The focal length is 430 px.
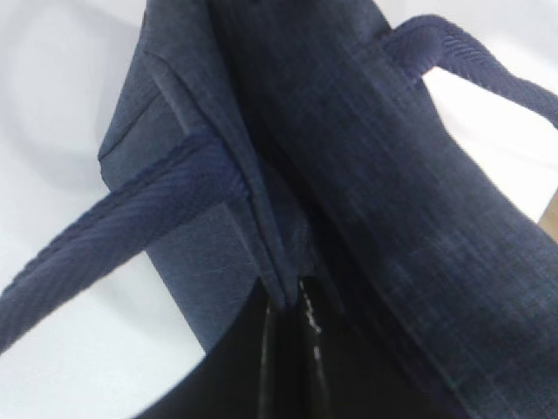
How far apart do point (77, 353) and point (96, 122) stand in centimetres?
14.5

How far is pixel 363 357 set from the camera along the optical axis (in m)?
0.078

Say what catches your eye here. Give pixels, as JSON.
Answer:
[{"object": "fabric", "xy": [262, 219]}]

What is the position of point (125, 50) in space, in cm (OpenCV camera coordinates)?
(-10.3, -9.7, 28.9)

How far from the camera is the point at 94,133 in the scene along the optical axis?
0.914 feet

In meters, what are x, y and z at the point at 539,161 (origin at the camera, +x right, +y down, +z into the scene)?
(0.212, -0.027, 0.353)

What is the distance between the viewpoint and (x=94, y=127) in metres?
0.279

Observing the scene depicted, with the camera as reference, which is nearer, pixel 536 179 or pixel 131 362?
pixel 131 362

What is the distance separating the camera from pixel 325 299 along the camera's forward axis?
0.101 metres

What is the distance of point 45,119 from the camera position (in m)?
0.274

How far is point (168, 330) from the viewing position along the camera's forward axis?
0.276 metres

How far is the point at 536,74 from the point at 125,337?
374 mm

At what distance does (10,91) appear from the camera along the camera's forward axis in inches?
10.66

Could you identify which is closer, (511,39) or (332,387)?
(332,387)

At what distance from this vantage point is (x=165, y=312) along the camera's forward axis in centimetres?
27.7

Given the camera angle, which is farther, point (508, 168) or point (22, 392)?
point (508, 168)

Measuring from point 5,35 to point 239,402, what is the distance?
29.9 centimetres

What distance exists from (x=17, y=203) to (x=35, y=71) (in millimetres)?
85
